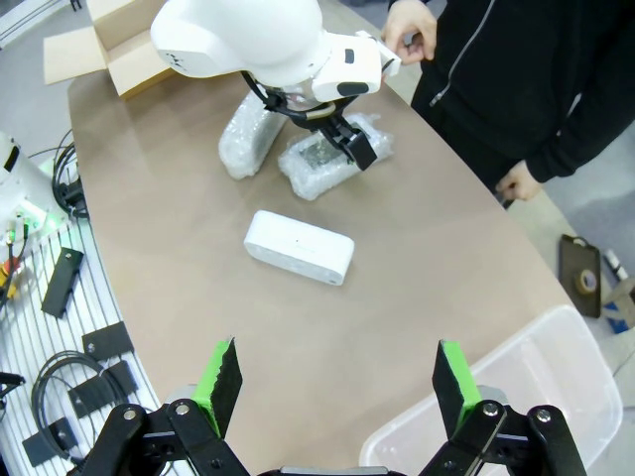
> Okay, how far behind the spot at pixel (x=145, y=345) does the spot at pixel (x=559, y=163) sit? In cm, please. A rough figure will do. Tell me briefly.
My estimate is 11 cm.
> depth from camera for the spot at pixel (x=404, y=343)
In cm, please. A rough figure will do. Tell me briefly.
Roughly 46 cm.
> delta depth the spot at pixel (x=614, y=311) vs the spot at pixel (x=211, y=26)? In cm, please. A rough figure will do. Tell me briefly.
The gap is 105 cm.
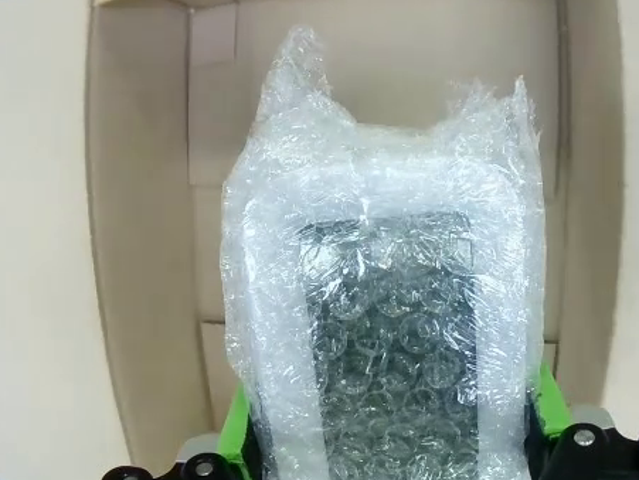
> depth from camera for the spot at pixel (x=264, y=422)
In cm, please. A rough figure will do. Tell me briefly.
Roughly 12 cm.
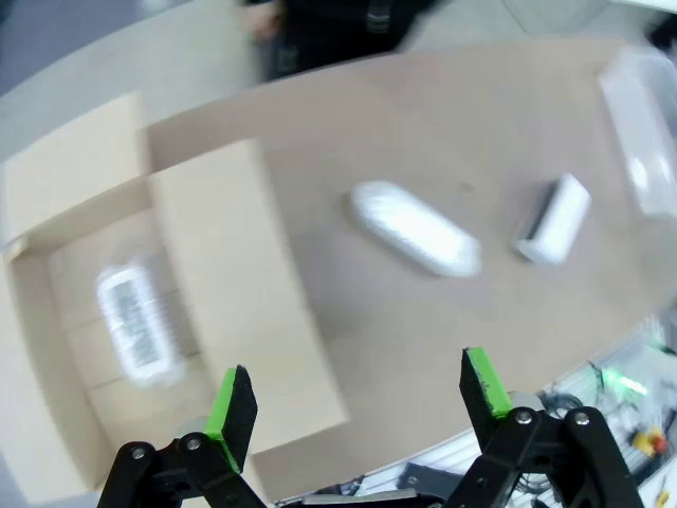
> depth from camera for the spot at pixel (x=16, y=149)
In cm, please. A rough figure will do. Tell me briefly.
Roughly 128 cm.
